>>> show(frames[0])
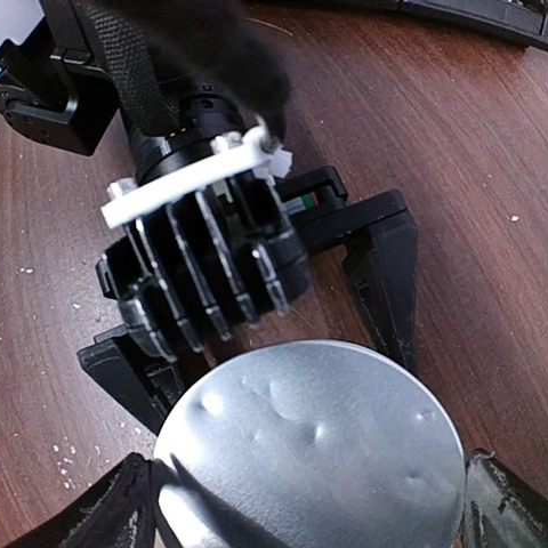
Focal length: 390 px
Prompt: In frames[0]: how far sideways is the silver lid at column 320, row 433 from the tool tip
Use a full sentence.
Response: For the fingers to line up with the silver lid at column 320, row 433, the hand should shift 0.003 m to the right.

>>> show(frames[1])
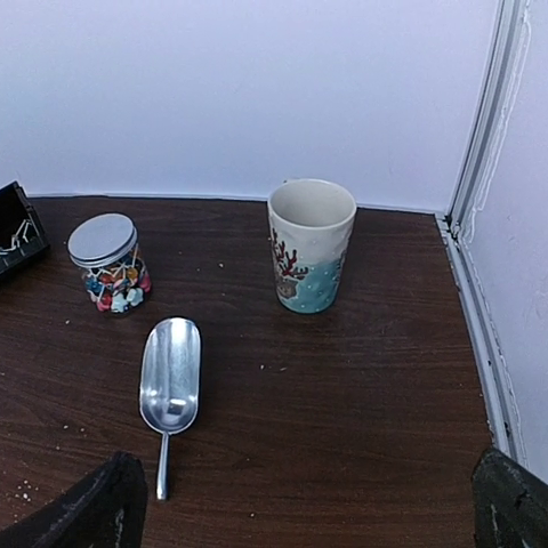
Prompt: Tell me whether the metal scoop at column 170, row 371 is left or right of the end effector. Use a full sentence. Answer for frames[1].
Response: The metal scoop at column 170, row 371 is positioned to the gripper's left.

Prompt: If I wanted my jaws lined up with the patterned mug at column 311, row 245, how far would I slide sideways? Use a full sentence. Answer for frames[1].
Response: The side offset from the fingertips to the patterned mug at column 311, row 245 works out to 0.007 m to the right.

